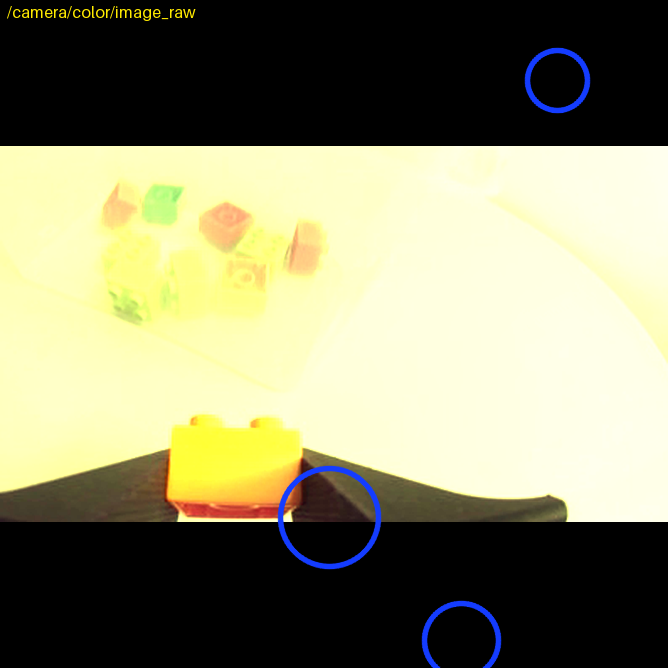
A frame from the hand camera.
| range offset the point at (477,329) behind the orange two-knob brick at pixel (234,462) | 23 cm |
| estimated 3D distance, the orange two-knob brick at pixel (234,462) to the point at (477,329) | 28 cm |
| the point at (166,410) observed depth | 20 cm |
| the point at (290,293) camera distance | 15 cm |
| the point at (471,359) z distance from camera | 30 cm |
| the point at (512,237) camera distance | 47 cm |
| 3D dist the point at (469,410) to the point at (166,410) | 21 cm |
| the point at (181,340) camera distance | 21 cm |
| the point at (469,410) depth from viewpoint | 26 cm |
